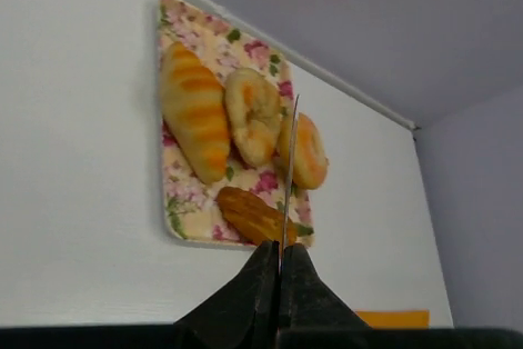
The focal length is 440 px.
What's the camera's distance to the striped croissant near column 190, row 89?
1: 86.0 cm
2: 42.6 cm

2: 42.6 cm

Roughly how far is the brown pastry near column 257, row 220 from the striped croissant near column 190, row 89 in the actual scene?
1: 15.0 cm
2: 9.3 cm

1: 15.0 cm

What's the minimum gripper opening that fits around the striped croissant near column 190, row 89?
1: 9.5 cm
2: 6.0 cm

2: 6.0 cm

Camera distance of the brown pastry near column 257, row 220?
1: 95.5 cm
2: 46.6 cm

2: 46.6 cm

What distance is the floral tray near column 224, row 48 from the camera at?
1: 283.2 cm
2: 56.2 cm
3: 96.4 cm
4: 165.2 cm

2: 56.2 cm

